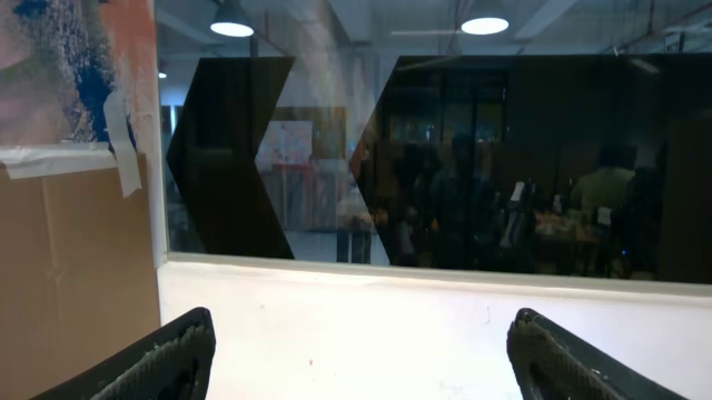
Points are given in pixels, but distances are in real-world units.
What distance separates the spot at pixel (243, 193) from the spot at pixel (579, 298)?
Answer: 70.2 cm
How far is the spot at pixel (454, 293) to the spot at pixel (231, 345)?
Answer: 48.9 cm
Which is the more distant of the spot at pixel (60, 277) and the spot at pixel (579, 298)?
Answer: the spot at pixel (579, 298)
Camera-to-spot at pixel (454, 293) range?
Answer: 70.3 cm
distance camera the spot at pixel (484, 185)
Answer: 70.7 cm
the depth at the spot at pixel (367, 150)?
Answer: 73.1 cm
